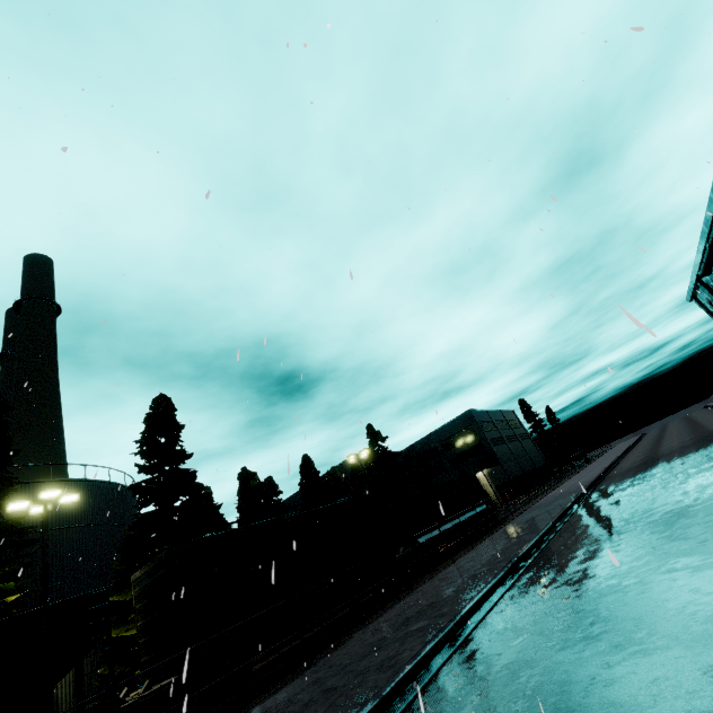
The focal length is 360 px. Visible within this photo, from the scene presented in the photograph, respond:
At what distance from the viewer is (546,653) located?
246 inches

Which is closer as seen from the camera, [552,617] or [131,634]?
[552,617]

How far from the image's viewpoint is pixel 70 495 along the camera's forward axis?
55.9 feet

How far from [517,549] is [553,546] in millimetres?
1519

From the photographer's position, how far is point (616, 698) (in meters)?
4.42

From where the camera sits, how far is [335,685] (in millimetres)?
8684

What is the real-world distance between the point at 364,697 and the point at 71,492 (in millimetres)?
16941

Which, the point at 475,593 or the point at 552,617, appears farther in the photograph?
the point at 475,593

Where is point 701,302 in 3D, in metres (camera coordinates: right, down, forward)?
(54.44, -8.31, 56.94)

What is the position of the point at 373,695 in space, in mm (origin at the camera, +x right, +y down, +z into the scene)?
(346, 6598, 6991)

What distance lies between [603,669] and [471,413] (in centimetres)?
5915

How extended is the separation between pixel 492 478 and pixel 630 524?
4369cm

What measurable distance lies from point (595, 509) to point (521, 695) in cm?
1556

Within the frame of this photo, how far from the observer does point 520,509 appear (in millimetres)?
32263

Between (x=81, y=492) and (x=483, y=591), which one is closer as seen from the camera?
(x=483, y=591)

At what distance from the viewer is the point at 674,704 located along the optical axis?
3940mm

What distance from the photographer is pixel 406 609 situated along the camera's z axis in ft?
43.8

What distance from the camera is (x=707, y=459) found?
16.9 meters

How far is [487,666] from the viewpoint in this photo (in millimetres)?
6780

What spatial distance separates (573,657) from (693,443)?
27601 millimetres

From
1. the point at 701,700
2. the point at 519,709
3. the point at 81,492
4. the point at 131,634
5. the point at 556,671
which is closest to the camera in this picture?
the point at 701,700

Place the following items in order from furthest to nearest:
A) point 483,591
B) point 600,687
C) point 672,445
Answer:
point 672,445 → point 483,591 → point 600,687

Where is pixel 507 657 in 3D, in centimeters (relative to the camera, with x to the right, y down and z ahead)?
(284, 568, 678)
